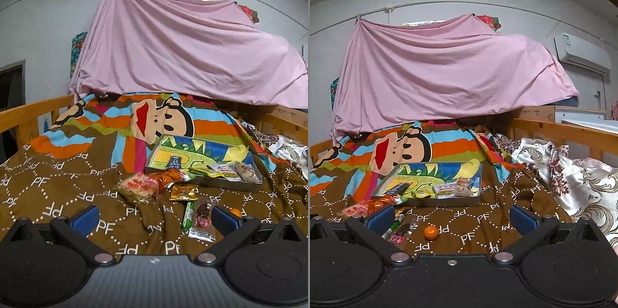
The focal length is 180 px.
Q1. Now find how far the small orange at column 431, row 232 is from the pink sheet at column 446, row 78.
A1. ~33.0 inches

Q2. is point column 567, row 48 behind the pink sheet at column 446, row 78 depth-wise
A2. Yes

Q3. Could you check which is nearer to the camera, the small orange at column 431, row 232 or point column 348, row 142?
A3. The small orange at column 431, row 232

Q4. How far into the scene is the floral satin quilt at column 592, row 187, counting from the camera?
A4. ~12.1 inches

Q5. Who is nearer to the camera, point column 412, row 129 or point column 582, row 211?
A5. Point column 582, row 211

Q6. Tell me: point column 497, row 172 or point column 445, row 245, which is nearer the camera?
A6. Point column 445, row 245

